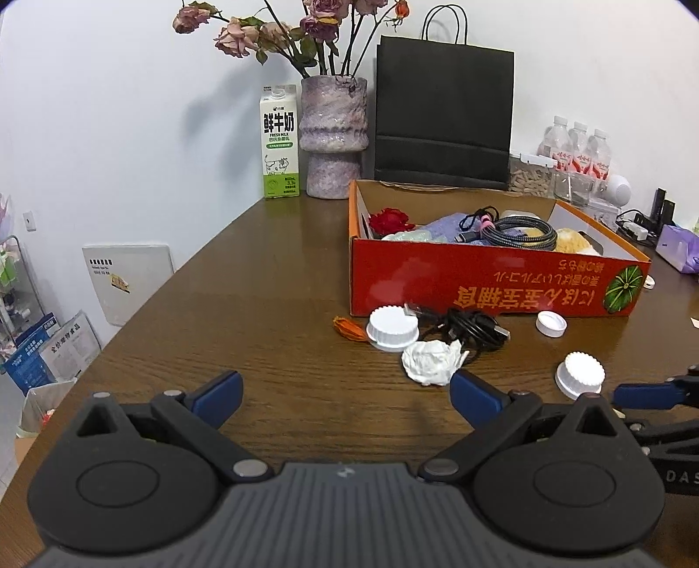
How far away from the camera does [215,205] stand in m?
0.760

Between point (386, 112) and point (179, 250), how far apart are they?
2.171 ft

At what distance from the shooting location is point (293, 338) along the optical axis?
9.97 inches

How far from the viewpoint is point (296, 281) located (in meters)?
0.331

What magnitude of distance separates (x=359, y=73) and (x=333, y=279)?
0.502m

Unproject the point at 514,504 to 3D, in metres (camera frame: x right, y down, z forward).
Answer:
(0.030, 0.038, 0.043)

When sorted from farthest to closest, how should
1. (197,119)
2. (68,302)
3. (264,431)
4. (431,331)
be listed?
(68,302) > (197,119) > (431,331) > (264,431)

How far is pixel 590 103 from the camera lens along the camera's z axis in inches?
19.92

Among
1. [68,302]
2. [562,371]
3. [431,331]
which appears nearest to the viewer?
[562,371]

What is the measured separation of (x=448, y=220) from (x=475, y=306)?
0.194 metres

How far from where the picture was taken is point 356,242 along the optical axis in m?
0.238

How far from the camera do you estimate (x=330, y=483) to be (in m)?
0.055

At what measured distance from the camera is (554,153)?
0.548 metres

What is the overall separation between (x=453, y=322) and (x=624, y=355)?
18.2 cm

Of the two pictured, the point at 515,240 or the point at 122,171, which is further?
the point at 122,171

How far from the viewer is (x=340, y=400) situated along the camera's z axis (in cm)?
19.9

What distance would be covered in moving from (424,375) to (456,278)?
0.087m

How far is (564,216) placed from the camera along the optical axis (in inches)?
15.84

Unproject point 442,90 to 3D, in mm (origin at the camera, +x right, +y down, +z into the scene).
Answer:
(171, -361, 485)

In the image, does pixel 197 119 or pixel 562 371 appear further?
pixel 197 119

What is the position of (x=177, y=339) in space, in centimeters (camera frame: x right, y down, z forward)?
(-14.3, 4.0, 24.7)

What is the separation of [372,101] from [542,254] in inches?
20.17

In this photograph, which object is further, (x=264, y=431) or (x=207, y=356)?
(x=207, y=356)
